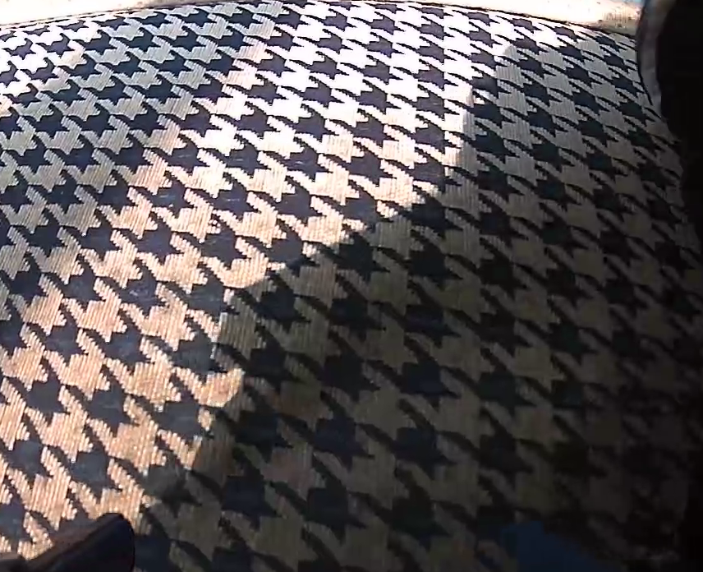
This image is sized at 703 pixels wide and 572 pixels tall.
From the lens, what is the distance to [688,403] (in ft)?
0.62

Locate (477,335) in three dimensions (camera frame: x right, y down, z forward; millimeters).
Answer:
(42, 16, 200)

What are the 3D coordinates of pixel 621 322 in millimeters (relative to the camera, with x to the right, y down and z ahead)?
(97, 11, 205)

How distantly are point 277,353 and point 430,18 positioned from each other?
21.2cm

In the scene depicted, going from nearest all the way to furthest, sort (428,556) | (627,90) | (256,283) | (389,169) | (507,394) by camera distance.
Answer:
(428,556) → (507,394) → (256,283) → (389,169) → (627,90)

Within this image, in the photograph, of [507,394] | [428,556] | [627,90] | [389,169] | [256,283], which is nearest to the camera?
[428,556]

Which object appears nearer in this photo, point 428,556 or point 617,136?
point 428,556

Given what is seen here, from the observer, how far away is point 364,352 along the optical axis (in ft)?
0.64

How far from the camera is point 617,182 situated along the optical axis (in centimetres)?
24.2

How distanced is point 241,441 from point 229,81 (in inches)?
6.78

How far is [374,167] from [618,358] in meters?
0.12

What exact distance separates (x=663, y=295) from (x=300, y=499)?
15.4 cm

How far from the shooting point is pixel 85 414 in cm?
17.9

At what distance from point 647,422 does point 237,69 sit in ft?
0.76

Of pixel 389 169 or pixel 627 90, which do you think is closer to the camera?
pixel 389 169

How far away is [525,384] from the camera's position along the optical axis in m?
0.19

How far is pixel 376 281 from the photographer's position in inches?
8.29

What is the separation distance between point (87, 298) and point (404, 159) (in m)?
0.13

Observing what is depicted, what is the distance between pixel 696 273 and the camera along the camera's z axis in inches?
8.64

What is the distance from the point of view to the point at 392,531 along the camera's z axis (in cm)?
16.3

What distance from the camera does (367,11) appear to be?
1.012 feet

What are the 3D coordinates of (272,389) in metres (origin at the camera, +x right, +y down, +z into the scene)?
(-0.025, 0.032, 0.188)

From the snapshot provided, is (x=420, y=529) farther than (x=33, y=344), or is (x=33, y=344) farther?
(x=33, y=344)
